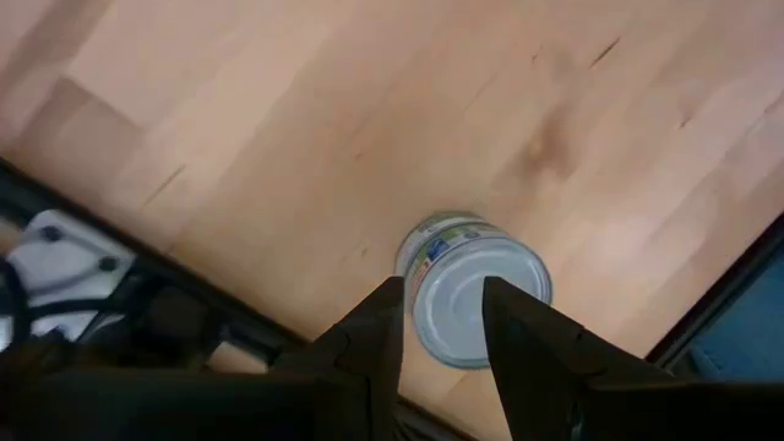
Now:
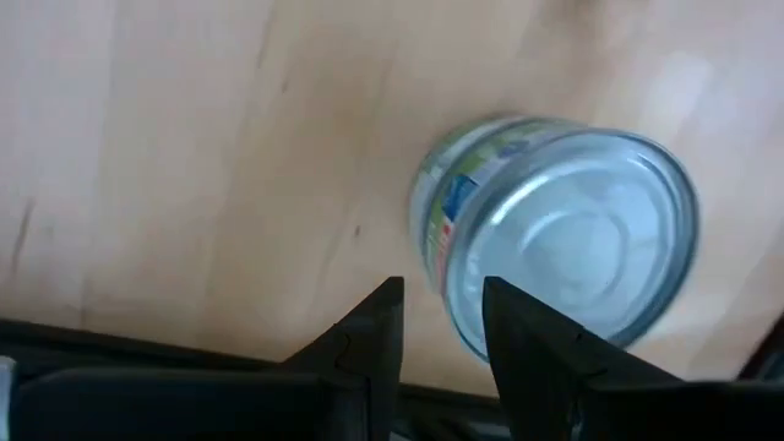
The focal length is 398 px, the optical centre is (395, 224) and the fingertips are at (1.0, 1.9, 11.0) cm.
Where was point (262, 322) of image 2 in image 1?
[282, 290]
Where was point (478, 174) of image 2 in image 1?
[451, 242]
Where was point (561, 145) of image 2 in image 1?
[496, 241]
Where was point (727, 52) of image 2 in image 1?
[602, 220]
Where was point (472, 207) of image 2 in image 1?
[442, 258]
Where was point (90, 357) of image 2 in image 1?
[167, 274]
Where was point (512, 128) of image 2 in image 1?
[474, 224]
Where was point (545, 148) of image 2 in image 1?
[487, 240]
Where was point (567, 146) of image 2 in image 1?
[499, 243]
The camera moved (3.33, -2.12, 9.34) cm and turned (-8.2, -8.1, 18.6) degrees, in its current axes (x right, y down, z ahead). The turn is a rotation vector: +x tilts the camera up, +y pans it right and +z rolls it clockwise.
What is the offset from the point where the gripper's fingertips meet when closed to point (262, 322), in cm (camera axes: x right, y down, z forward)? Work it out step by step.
Match in image 1: (282, 290)
Lens distortion: small
With the camera's turn undone = (282, 290) rotated by (8.2, 8.1, -18.6) degrees = (358, 255)
Shift in x = 358 - 262 = 96 px
Pixels from centre = 358 - 395 = -37 px
Depth = (focal length * move right - pixels from centre * move ahead) / shift = (398 * 3.33 - (-37) * 9.34) / 96 = (1325.34 - (-345.58)) / 96 = 1670.92 / 96 = 17.4 cm
Right of the camera = (x - centre x) * depth / focal length = (262 - 395) * 17.4 / 398 = -5.8 cm
Down from the camera = (y - centre y) * depth / focal length = (322 - 224) * 17.4 / 398 = 4.3 cm
Offset = (right, down, depth) - fingertips = (-5.8, 4.3, 17.4) - (1.0, 1.9, 11.0) = (-6.8, 2.4, 6.4) cm
Between the fingers? no
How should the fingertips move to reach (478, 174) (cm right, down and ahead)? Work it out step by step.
Match in image 1: (451, 242)
Lens distortion: small
With the camera's turn undone = (451, 242) rotated by (8.2, 8.1, -18.6) degrees = (503, 157)
Shift in x = 503 - 478 = 25 px
Pixels from centre = 503 - 395 = 108 px
Depth = (focal length * move right - pixels from centre * move ahead) / shift = (398 * 3.33 - 108 * 9.34) / 25 = (1325.34 - 1008.72) / 25 = 316.62 / 25 = 12.7 cm
Right of the camera = (x - centre x) * depth / focal length = (478 - 395) * 12.7 / 398 = 2.6 cm
Down from the camera = (y - centre y) * depth / focal length = (174 - 224) * 12.7 / 398 = -1.6 cm
Offset = (right, down, depth) - fingertips = (2.6, -1.6, 12.7) - (1.0, 1.9, 11.0) = (1.6, -3.5, 1.7) cm
Between the fingers? no
